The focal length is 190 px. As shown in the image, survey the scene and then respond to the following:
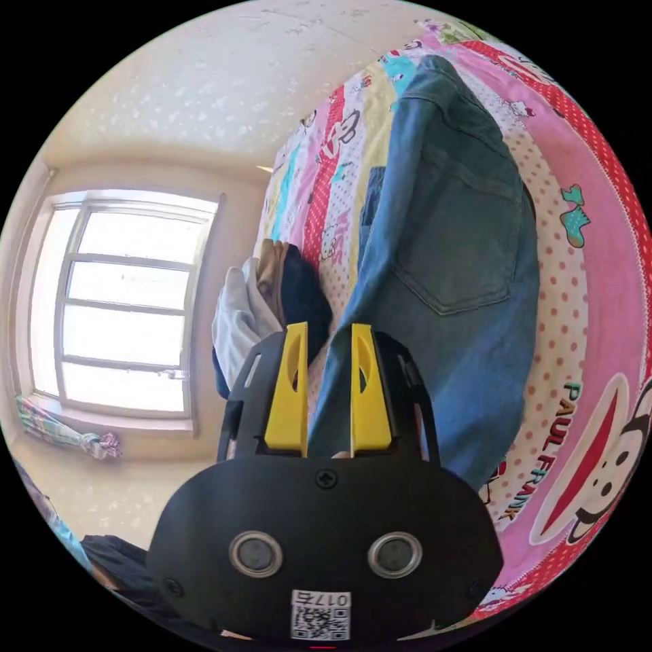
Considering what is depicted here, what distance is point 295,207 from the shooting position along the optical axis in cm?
58.7

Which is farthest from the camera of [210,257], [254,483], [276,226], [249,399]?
[210,257]

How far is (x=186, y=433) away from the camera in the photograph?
1170 mm

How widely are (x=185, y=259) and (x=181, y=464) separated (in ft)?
5.66

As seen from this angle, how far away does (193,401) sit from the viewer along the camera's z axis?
4.104ft

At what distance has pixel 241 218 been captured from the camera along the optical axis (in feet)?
4.04

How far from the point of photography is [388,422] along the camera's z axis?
0.07 meters

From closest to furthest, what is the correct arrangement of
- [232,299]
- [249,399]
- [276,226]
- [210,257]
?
[249,399] < [232,299] < [276,226] < [210,257]

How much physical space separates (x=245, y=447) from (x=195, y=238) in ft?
6.05

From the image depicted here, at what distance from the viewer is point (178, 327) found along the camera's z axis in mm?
1244

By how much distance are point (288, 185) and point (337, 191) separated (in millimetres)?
470

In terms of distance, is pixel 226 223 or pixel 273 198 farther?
pixel 226 223

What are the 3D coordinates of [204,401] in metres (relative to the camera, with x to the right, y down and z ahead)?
(-0.992, 0.562, 1.299)

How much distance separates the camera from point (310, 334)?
1.215ft

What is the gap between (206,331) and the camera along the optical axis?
4.118ft

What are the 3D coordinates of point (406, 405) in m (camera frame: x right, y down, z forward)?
(0.033, 0.030, 0.070)

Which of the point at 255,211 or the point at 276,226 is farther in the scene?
the point at 255,211

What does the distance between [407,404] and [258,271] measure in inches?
16.46

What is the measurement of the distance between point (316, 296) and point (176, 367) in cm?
149.3

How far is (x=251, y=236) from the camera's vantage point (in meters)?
1.29

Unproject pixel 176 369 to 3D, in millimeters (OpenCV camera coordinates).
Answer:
(-1189, 293, 1223)

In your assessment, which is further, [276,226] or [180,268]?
[180,268]

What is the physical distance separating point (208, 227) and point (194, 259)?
30.2 cm
